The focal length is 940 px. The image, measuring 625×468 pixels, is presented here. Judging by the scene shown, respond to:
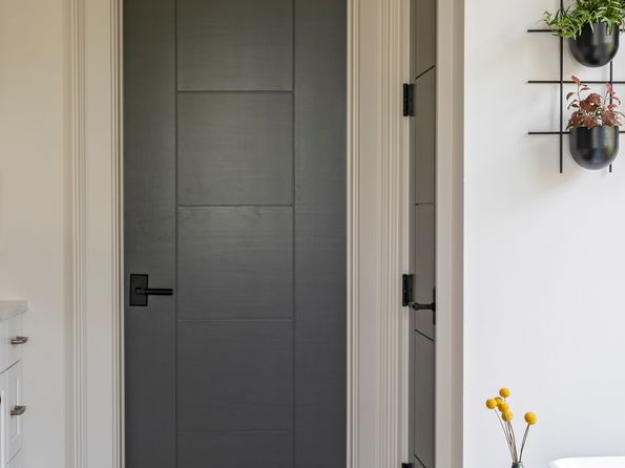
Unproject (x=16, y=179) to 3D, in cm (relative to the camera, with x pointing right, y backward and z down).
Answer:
(-104, -321, -19)

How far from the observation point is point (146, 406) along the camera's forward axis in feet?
11.1

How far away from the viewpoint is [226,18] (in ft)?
11.1

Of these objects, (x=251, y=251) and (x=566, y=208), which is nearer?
(x=566, y=208)

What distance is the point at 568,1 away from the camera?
242 centimetres

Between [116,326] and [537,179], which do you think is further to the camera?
[116,326]

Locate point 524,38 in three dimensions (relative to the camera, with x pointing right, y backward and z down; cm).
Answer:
(52, -241, -49)

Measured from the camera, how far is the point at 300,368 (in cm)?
346

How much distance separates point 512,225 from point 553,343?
0.31 m

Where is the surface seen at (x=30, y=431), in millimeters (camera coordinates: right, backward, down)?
(-984, -3225, 695)

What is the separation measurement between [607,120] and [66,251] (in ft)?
6.00

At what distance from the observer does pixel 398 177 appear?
10.7ft

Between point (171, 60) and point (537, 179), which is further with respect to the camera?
point (171, 60)

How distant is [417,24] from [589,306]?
44.8 inches

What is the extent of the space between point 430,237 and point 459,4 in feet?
2.34

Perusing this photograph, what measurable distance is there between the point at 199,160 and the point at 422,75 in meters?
0.88

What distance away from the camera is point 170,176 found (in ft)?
11.1

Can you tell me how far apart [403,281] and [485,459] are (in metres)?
0.92

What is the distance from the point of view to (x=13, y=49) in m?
3.20

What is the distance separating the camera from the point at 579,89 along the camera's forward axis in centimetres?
240

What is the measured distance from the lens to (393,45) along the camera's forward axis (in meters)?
3.26
